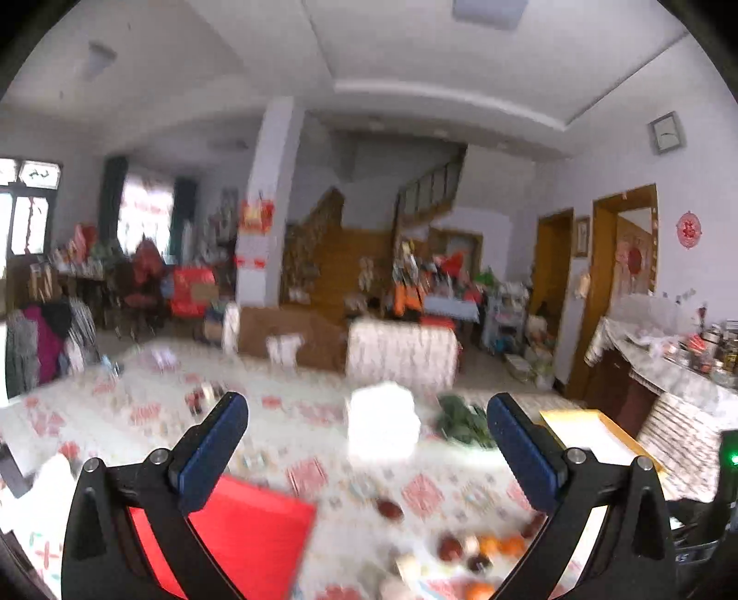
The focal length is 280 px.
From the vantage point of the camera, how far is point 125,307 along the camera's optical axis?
7.511ft

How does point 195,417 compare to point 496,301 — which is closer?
point 195,417

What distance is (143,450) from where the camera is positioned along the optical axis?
1.061 ft

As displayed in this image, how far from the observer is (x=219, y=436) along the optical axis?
0.08 metres

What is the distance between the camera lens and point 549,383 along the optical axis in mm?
2675

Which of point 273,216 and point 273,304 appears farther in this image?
point 273,304

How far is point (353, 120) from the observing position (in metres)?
3.14

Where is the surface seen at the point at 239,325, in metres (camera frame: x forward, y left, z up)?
(1.019, 0.496, -0.056)

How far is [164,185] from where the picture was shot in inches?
183.44

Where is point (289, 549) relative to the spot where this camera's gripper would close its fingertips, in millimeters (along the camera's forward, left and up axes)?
(107, 92, -247)

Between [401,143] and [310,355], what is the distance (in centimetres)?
491.5

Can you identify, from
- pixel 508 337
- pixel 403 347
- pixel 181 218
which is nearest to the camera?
pixel 403 347

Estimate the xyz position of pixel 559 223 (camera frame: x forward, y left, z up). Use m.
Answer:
(2.993, -2.530, 1.161)

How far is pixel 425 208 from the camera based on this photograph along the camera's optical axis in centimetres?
473.7

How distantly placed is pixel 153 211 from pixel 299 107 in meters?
4.38

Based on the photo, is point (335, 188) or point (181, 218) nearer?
point (335, 188)

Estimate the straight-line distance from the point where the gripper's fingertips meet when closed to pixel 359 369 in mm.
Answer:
913

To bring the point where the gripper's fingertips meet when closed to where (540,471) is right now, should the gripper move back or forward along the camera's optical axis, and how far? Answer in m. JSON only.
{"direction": "back", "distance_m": 0.068}

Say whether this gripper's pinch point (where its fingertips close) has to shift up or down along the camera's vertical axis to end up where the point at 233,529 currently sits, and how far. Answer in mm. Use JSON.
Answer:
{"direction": "down", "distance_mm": 237}

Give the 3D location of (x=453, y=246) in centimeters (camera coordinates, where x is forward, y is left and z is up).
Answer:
(473.2, -150.0, 113.7)

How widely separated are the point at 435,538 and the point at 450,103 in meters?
3.11

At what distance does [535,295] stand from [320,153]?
4.07m

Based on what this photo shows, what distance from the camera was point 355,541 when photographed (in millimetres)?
271

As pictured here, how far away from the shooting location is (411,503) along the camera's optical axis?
0.35m

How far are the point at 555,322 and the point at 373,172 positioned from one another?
12.854ft

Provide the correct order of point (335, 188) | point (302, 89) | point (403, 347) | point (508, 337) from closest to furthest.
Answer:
point (403, 347) → point (302, 89) → point (508, 337) → point (335, 188)

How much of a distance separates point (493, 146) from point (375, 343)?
375.9cm
